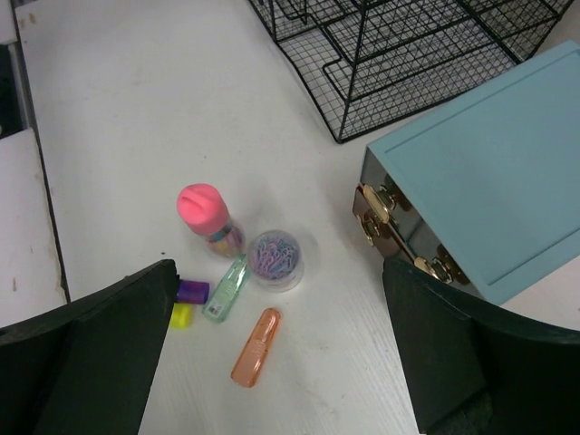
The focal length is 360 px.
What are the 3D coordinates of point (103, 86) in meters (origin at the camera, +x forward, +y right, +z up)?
(0.555, -0.294, 0.209)

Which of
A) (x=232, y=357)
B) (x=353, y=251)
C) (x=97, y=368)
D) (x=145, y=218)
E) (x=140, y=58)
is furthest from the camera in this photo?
(x=140, y=58)

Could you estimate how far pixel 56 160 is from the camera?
0.508m

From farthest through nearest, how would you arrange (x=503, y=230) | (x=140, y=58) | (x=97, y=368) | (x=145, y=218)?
(x=140, y=58) > (x=145, y=218) > (x=503, y=230) > (x=97, y=368)

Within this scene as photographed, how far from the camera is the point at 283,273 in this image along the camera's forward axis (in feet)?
1.238

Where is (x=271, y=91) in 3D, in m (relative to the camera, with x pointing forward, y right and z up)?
(0.528, -0.030, 0.191)

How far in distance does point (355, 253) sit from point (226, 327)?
0.568 feet

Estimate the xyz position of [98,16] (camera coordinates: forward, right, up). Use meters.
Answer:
(0.616, -0.337, 0.354)

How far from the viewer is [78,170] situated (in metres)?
0.499

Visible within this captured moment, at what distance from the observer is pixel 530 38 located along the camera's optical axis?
1.638 feet

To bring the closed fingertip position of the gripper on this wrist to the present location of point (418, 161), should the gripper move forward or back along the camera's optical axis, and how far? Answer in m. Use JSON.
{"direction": "forward", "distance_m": 0.154}

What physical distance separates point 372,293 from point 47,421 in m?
0.369

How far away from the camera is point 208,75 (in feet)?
1.797

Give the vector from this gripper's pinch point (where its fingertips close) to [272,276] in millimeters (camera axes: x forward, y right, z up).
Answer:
(229, -15, -41)

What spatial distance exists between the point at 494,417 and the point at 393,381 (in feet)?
1.107

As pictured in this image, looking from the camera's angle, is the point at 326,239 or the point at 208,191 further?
the point at 326,239

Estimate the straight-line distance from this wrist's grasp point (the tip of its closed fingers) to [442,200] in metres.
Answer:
0.192

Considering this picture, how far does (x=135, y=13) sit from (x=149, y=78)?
15.6 cm

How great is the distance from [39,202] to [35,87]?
0.215m

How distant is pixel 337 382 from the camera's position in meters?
0.377

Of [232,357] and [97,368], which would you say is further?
[232,357]

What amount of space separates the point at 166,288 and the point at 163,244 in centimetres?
33.2

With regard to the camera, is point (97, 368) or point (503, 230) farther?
point (503, 230)

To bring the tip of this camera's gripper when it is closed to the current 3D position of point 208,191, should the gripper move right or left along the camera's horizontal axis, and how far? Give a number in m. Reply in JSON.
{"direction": "left", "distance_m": 0.071}

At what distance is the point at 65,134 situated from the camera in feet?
1.722

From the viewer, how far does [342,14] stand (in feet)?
1.887

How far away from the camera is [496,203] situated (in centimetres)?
28.5
